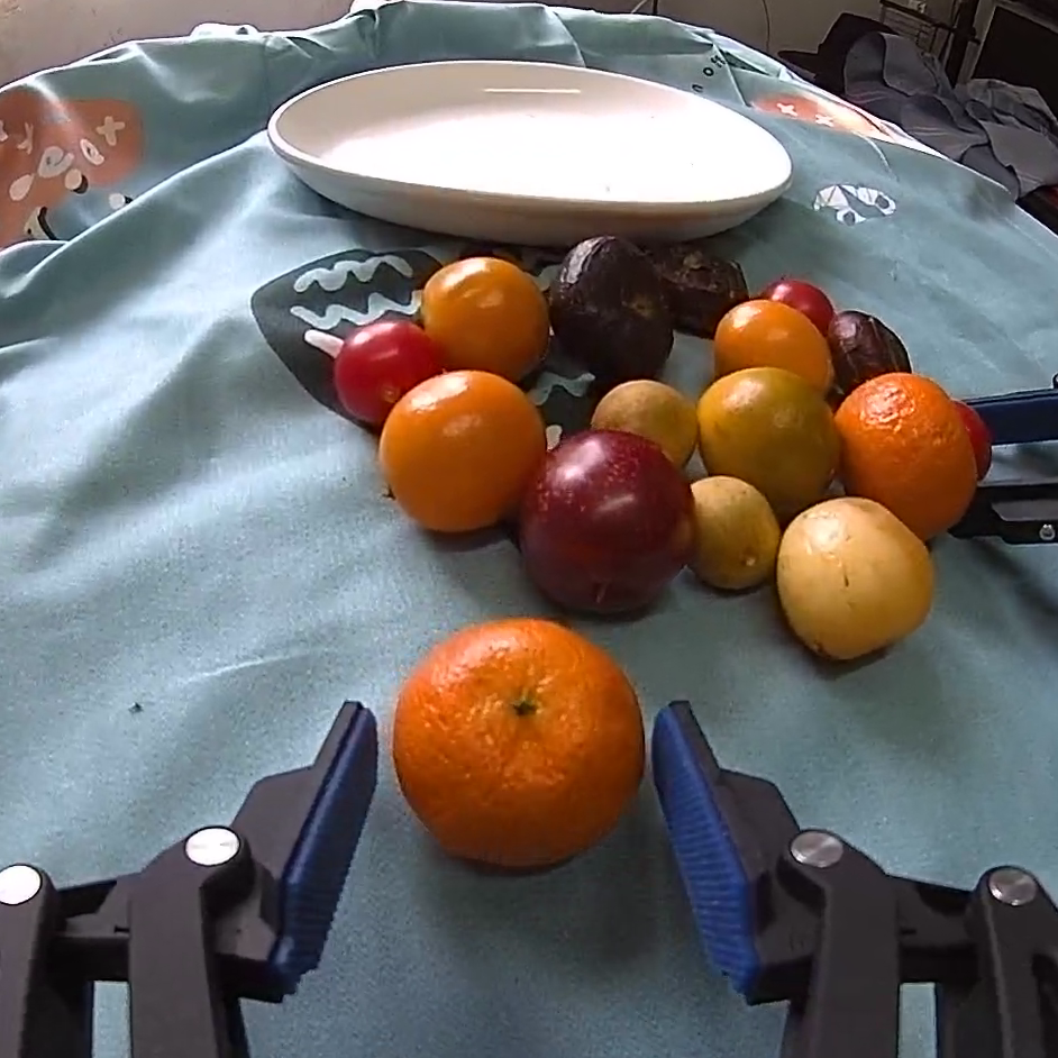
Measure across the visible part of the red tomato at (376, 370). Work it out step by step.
Actual size ≈ 3.0 cm
Edges: (339, 401), (424, 331)
Size in the image = √((424 - 339)² + (401 - 331)²) = 110 px
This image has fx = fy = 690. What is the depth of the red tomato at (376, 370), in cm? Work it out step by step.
Depth = focal length × actual size / size in the image = 690 × 3.0 / 110 = 18.8 cm
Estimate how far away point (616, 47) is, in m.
0.423
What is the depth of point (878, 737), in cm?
13.7
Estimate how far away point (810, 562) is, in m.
0.136
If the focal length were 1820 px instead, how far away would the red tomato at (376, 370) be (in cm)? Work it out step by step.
Depth = focal length × actual size / size in the image = 1820 × 3.0 / 110 = 49.6 cm
